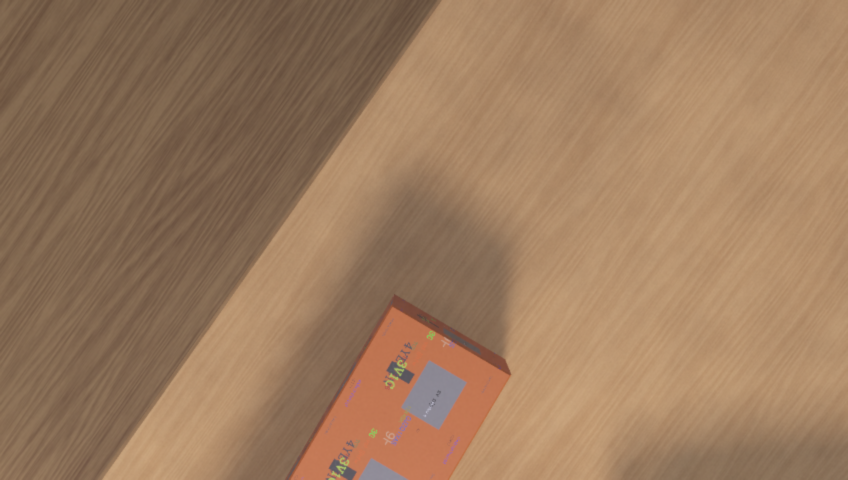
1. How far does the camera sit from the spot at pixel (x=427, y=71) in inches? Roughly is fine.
35 inches
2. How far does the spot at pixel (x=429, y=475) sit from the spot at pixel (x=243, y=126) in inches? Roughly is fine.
38 inches
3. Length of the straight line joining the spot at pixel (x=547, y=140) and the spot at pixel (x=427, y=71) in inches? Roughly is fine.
3 inches
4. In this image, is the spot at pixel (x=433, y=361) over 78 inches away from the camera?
No
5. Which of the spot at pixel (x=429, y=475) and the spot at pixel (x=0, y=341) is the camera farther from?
The spot at pixel (x=0, y=341)
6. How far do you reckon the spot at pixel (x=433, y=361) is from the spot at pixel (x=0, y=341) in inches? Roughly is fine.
41 inches
